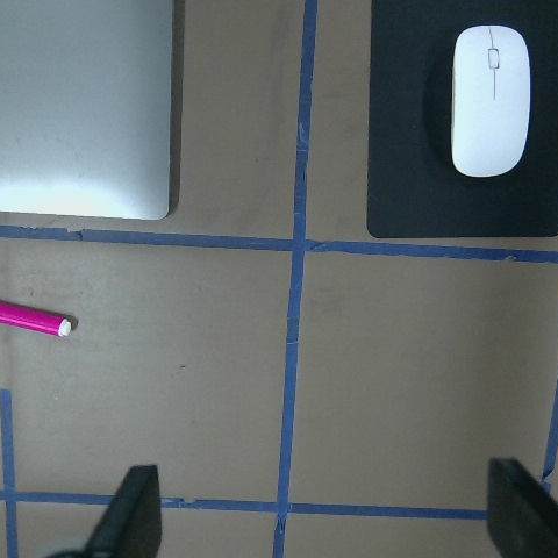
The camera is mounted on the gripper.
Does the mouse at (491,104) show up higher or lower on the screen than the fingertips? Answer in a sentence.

In the image, the mouse at (491,104) appears higher than the fingertips.

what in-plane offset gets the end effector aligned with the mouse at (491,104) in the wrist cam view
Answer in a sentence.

I'd say 14.6 centimetres to the right and 16.7 centimetres up.

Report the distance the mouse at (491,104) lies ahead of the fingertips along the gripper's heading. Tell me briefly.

26.1 centimetres forward.

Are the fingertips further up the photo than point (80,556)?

Yes.

